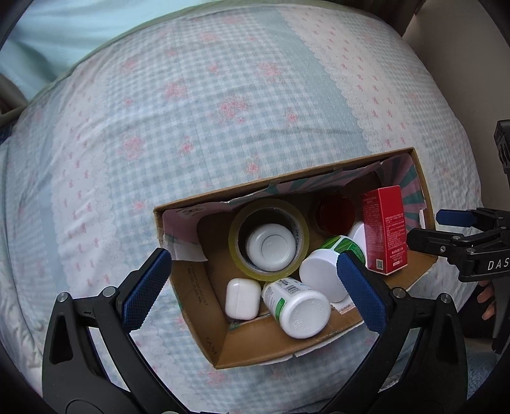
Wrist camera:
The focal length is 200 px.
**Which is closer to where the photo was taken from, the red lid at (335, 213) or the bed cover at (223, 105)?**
the red lid

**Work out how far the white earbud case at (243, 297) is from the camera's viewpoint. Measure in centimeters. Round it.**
roughly 22 cm

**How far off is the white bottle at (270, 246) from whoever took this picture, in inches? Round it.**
roughly 8 in

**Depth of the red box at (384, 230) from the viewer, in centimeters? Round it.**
roughly 19 cm

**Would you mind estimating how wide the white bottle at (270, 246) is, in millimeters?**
roughly 55 mm

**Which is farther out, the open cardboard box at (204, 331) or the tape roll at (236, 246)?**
the tape roll

